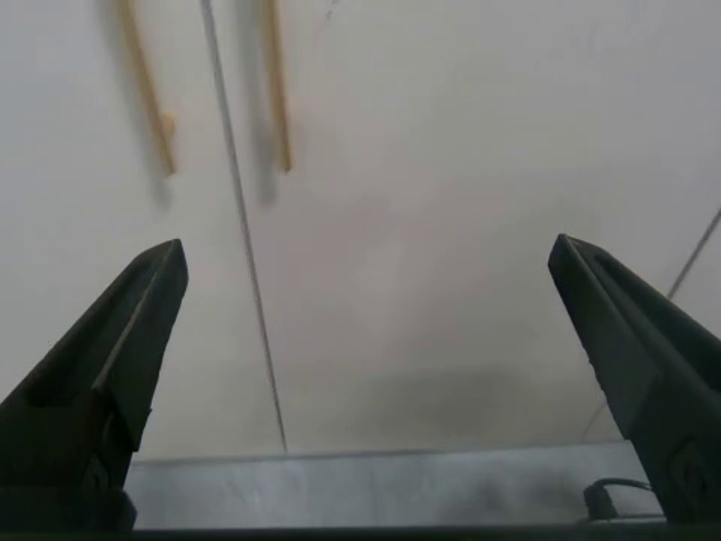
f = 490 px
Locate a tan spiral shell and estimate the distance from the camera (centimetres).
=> I don't see a tan spiral shell.
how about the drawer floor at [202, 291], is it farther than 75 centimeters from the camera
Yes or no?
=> No drawer floor in view, so I can't say.
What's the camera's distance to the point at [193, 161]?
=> 34.0 centimeters
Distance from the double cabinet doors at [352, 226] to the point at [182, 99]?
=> 15.8 centimeters
